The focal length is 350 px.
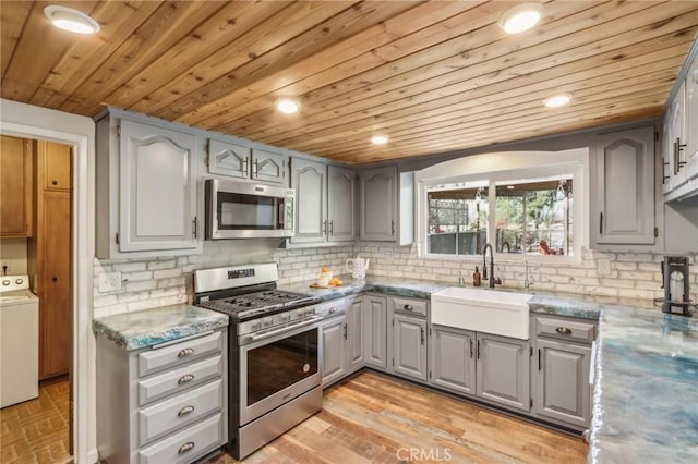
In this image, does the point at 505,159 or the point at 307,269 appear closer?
the point at 505,159

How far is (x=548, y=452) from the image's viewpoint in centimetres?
233

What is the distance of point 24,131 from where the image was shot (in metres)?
2.04

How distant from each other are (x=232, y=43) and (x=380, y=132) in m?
1.50

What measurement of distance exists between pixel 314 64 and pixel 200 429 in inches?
87.0

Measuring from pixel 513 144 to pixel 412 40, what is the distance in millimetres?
2104

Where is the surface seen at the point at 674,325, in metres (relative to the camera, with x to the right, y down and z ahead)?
(1.83, 0.52, 1.94)

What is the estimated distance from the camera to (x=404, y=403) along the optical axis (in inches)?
117

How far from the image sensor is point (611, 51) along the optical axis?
1471 millimetres

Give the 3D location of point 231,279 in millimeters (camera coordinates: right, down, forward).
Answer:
(-984, 398, 2904)

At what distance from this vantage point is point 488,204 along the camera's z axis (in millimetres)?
3588

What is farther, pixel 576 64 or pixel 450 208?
pixel 450 208

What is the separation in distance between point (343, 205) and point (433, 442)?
94.2 inches

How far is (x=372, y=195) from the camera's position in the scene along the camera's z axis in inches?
157

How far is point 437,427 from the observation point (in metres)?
2.62

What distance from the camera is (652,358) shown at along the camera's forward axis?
4.68 feet

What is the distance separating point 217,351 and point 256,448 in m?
0.74

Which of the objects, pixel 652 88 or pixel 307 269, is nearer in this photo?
pixel 652 88

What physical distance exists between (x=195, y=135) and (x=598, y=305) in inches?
124

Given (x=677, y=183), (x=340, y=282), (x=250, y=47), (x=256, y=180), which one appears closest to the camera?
(x=250, y=47)

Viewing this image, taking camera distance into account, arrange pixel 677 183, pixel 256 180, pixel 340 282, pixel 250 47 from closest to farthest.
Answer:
pixel 250 47
pixel 677 183
pixel 256 180
pixel 340 282

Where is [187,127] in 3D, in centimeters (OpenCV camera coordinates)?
(-116, -75, 248)

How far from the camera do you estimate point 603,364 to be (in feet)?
4.52
